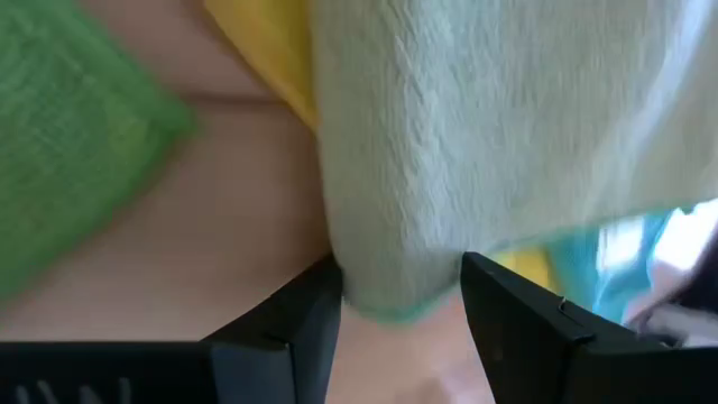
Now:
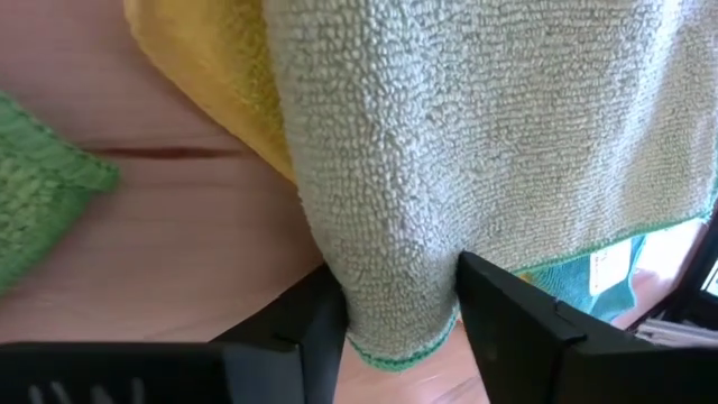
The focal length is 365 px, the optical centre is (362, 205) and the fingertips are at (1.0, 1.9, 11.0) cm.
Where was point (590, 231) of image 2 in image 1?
[602, 205]
